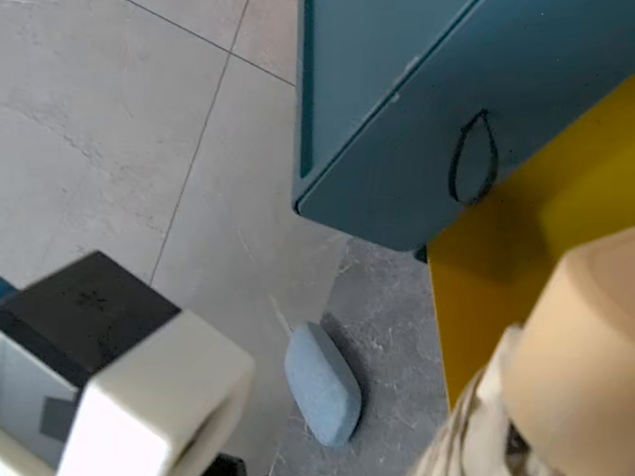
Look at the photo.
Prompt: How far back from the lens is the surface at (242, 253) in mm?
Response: 776

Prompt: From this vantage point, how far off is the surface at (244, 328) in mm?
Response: 788

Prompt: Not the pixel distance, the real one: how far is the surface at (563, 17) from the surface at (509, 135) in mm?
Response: 58

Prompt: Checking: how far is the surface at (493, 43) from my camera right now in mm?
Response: 237

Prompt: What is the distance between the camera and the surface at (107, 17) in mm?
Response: 692

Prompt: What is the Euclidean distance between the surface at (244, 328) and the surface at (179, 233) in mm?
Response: 128

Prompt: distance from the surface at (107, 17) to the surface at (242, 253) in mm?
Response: 265

